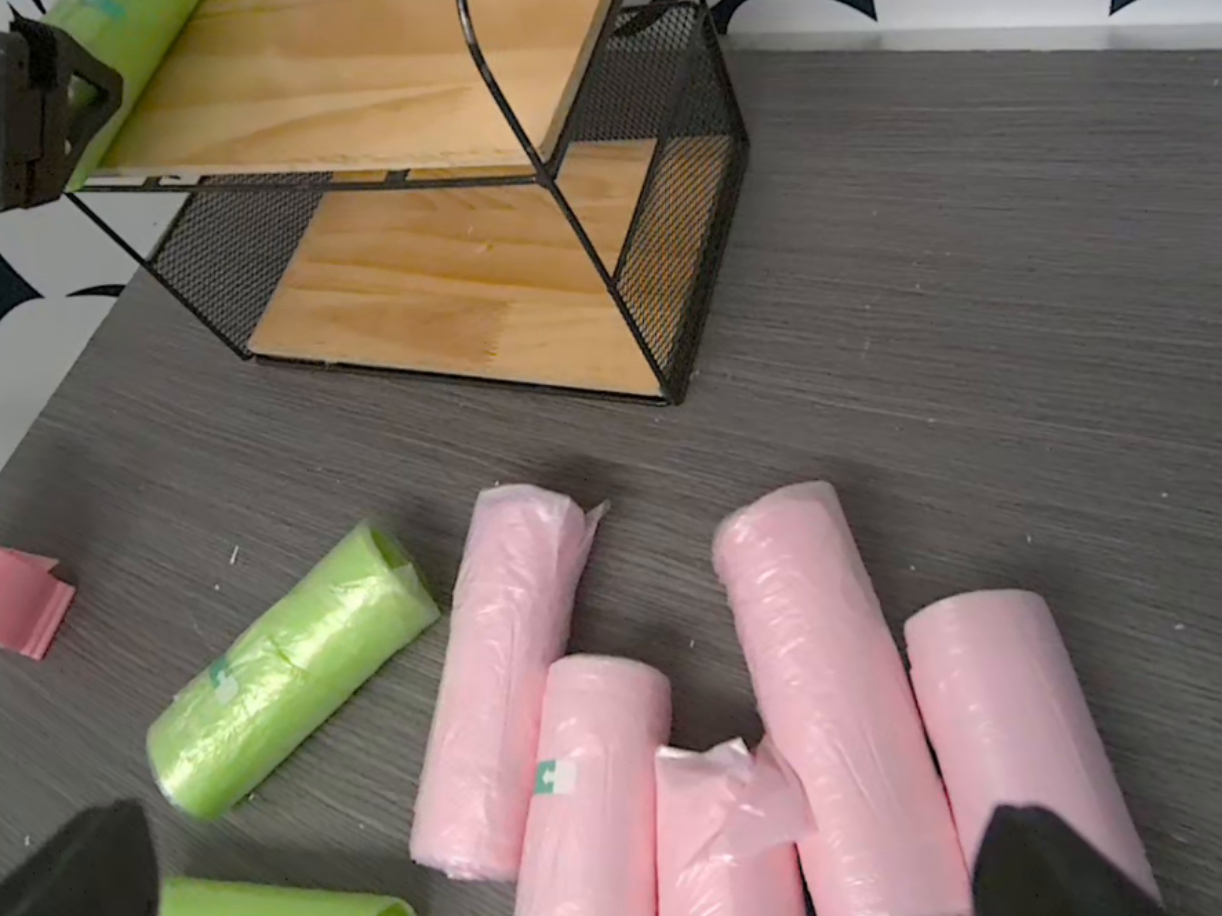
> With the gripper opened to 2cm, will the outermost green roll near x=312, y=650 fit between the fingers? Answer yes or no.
No
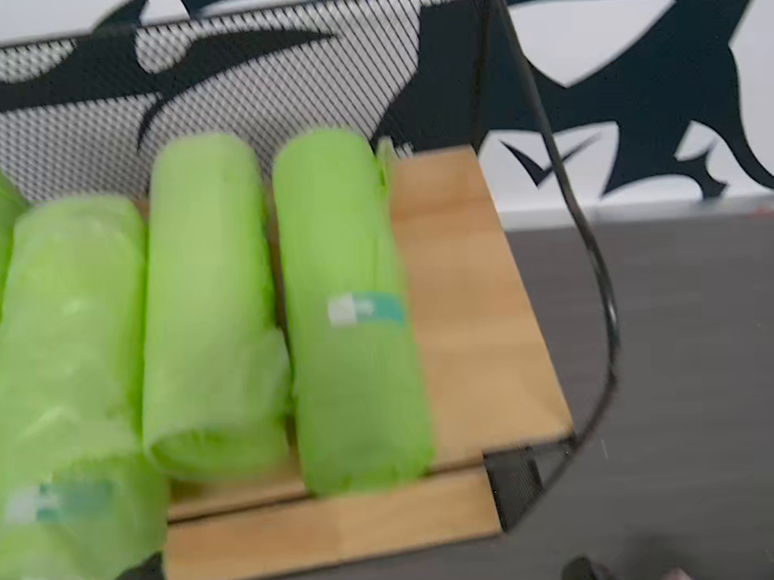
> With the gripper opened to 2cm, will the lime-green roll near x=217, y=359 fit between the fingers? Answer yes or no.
No
